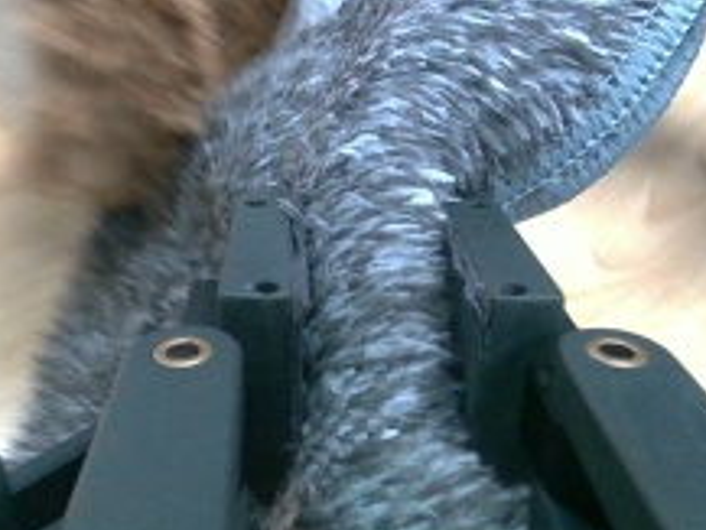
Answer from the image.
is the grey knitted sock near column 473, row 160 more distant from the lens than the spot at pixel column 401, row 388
yes
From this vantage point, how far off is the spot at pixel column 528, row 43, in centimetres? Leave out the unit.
11.9
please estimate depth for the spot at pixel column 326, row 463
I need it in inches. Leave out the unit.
3.2
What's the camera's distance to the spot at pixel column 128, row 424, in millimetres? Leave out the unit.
63
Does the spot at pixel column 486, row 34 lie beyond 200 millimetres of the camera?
no
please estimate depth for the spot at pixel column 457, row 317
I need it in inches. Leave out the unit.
3.6
